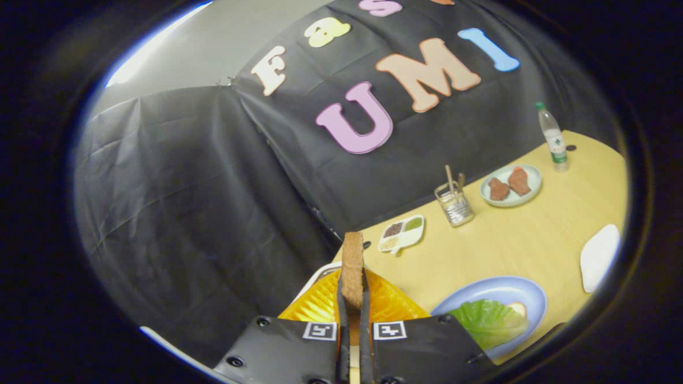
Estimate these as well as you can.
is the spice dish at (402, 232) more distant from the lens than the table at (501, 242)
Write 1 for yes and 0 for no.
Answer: 1
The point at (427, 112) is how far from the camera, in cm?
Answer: Roughly 66.7 centimeters
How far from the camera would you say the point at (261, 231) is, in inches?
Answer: Roughly 28.5 inches
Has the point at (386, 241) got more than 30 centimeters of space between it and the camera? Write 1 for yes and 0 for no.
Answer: 1
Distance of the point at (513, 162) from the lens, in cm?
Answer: Roughly 55.9 centimeters
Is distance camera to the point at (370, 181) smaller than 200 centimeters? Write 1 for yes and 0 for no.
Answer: 1
